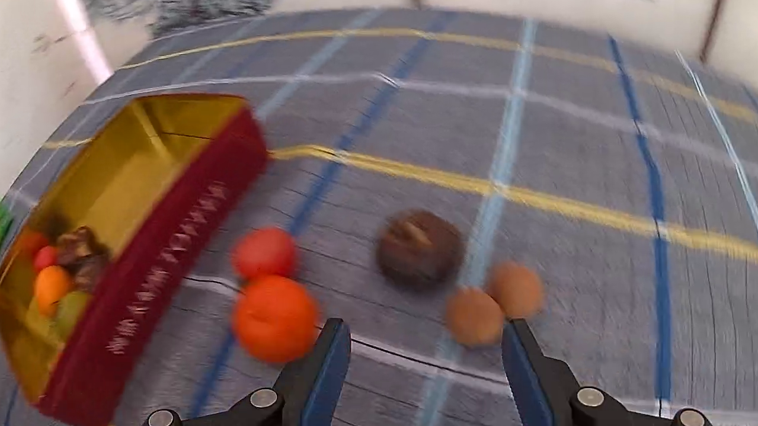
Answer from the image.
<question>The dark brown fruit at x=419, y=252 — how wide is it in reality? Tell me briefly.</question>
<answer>About 0.038 m, judging by the image.</answer>
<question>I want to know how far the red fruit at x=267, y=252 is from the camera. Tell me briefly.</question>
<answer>It's 0.159 m away.</answer>
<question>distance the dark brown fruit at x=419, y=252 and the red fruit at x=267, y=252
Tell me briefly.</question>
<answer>Somewhere around 0.071 m.</answer>
